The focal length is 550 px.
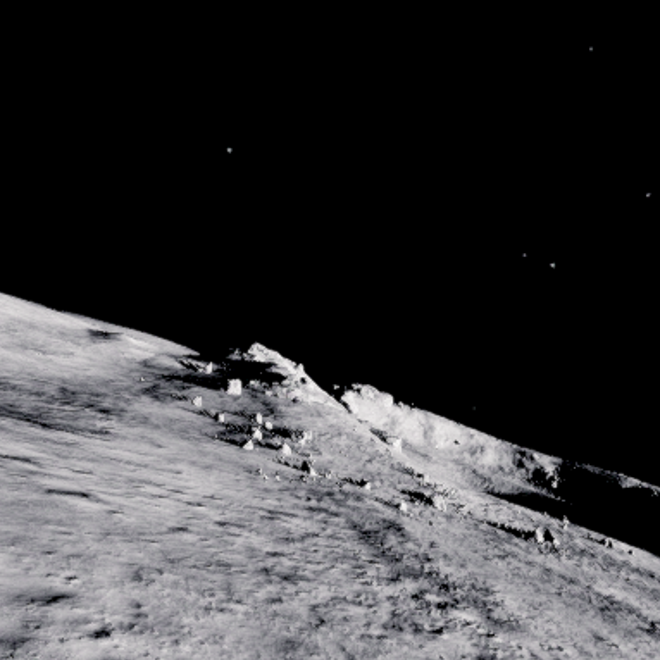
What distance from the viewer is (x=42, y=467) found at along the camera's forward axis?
16978mm

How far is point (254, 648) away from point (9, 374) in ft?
175

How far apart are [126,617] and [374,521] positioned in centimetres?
2671

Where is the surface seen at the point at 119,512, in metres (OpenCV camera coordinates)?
(-5.45, 4.89, 14.97)

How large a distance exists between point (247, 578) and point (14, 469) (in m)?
7.22

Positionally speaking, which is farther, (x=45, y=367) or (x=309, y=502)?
(x=45, y=367)

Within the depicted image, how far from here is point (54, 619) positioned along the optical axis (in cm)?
757

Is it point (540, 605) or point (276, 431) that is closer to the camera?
point (540, 605)

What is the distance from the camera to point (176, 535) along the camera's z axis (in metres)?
14.8

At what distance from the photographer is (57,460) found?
19.1 meters

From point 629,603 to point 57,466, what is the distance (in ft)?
114

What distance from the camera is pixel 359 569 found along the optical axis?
61.1 ft

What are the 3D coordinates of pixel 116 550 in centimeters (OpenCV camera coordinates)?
(-428, 454, 1154)

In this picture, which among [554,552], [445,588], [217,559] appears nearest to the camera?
[217,559]

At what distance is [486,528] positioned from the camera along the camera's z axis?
53.1 metres

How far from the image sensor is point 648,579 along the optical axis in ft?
172

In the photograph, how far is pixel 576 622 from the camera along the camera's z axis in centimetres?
2217

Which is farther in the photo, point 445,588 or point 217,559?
point 445,588

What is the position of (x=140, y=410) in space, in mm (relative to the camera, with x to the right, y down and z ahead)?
(-19204, 8647, 58624)

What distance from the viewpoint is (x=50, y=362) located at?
7838 centimetres

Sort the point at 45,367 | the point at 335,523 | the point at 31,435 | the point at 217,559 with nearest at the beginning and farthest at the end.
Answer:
the point at 217,559 → the point at 31,435 → the point at 335,523 → the point at 45,367

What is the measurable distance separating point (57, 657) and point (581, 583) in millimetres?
38527

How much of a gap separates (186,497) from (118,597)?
12253mm
